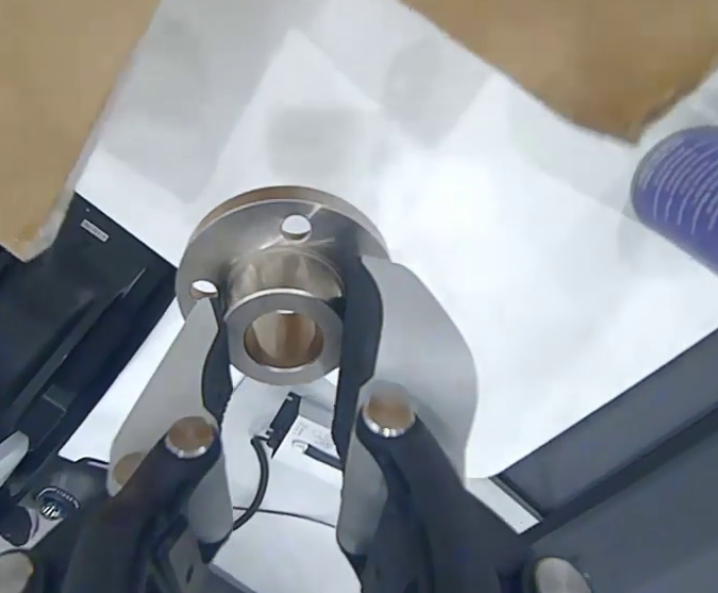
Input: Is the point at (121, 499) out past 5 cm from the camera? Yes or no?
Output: Yes.
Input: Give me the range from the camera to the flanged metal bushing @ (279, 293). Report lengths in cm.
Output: 12.1 cm.
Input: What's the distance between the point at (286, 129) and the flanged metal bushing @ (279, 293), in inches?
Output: 8.3 in.
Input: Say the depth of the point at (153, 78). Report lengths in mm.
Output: 290 mm.
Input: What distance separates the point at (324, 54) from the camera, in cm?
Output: 28.6 cm.
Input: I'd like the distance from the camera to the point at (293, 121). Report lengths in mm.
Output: 302 mm.
